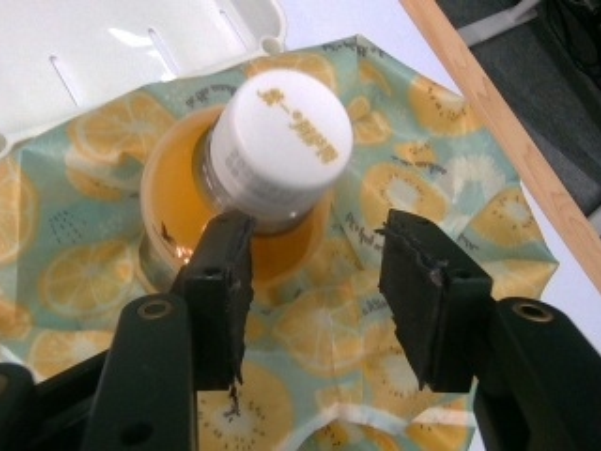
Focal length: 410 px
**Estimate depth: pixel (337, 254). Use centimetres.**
24.7 centimetres

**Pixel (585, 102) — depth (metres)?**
1.509 metres

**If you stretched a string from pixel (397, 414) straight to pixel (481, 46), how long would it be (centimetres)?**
147.0 centimetres

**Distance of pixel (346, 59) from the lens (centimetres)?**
23.1 centimetres

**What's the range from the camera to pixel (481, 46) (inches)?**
53.7 inches

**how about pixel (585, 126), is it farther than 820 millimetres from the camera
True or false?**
true

